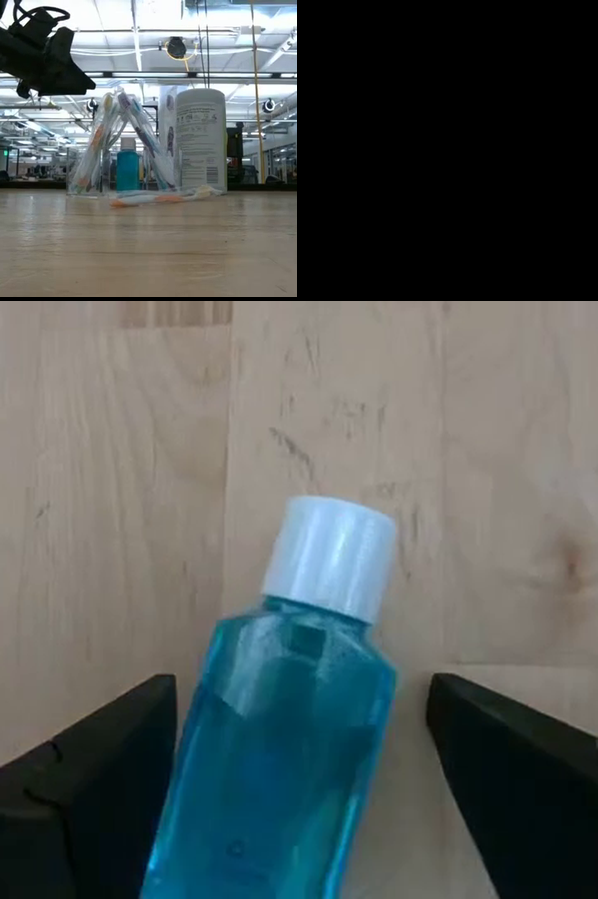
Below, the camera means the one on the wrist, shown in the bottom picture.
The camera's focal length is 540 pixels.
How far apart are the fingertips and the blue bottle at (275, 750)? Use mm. Something like 19mm.
